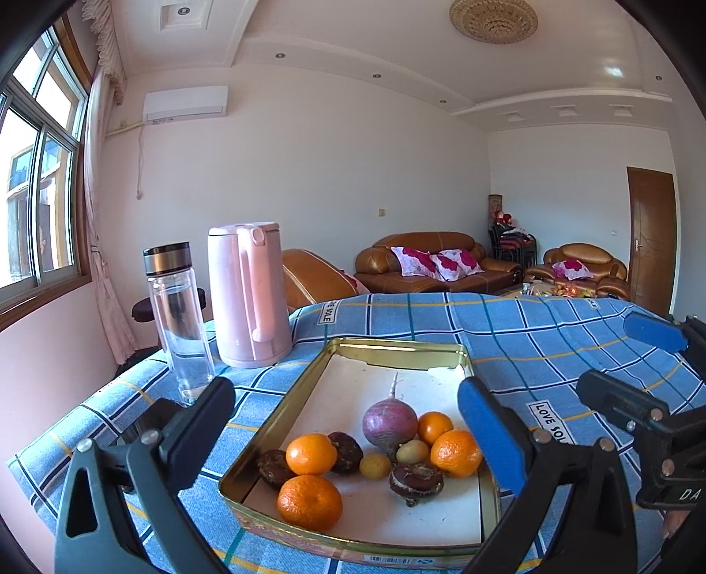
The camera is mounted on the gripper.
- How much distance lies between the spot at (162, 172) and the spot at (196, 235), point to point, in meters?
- I'd say 0.684 m.
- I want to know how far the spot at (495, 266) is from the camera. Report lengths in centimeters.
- The spot at (495, 266) sits about 307.4 cm away.
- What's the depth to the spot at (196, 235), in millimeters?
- Its depth is about 2057 mm.
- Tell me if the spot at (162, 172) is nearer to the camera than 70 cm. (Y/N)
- N
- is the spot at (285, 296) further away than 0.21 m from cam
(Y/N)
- Y
